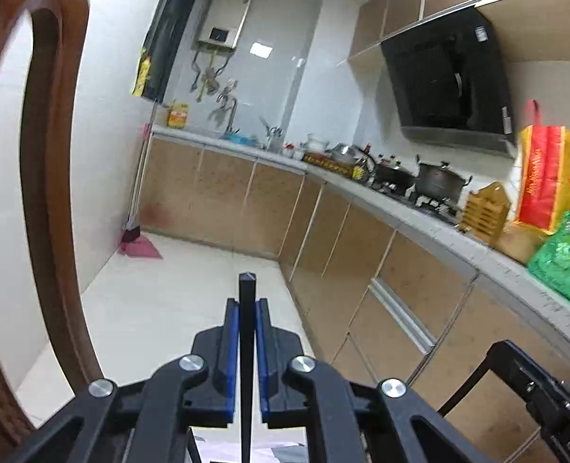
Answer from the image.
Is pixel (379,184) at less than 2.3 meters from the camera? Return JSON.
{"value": true}
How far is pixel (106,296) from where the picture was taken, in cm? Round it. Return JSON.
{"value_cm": 119}
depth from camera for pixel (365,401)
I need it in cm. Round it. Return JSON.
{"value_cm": 7}
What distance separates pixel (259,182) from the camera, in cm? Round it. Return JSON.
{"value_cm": 206}
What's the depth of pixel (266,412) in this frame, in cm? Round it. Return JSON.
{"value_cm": 7}
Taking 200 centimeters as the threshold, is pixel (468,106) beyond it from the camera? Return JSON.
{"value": false}
